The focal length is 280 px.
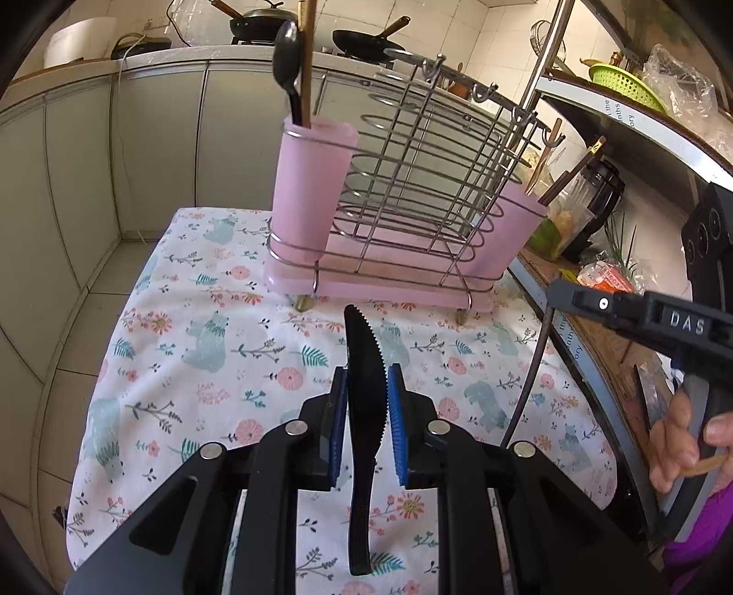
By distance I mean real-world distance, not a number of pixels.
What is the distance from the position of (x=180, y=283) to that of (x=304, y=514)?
23.2 centimetres

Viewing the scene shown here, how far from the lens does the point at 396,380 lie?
0.359 ft

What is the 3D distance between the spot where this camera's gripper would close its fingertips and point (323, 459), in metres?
0.060

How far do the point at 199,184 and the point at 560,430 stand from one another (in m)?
1.151

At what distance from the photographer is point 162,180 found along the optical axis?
2.466ft

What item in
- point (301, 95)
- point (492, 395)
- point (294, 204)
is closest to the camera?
point (301, 95)

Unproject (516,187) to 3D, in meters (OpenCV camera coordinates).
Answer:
(0.146, -0.113, 0.232)

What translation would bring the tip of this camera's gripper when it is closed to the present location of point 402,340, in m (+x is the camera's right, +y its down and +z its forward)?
(0.036, 0.003, 0.148)

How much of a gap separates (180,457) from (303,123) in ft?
0.802

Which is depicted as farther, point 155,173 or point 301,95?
point 155,173

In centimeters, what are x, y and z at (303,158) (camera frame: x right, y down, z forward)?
(-4.6, -10.4, 18.1)

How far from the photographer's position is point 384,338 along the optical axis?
27.1cm

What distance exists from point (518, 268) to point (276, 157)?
2.688ft

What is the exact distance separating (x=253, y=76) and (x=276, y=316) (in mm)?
844

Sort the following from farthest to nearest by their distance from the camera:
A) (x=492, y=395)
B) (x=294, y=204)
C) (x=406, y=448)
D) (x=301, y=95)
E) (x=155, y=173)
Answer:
(x=155, y=173)
(x=492, y=395)
(x=294, y=204)
(x=301, y=95)
(x=406, y=448)

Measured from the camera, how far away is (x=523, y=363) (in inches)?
12.05

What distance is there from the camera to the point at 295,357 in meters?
0.230

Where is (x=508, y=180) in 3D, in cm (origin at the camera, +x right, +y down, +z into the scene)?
(12.6, -10.9, 21.2)

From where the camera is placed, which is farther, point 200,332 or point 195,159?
point 195,159

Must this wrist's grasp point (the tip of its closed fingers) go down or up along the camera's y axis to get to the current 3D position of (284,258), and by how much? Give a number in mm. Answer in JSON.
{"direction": "up", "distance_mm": 75}

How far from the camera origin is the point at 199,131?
682 millimetres

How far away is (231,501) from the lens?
2.25 inches

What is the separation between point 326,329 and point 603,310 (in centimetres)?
21.8

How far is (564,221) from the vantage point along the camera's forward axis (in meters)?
0.493

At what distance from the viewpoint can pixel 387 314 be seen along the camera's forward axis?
0.301m

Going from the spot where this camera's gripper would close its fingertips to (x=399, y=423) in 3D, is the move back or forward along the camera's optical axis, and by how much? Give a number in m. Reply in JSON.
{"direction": "back", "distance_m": 0.045}

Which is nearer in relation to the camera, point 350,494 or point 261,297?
point 350,494
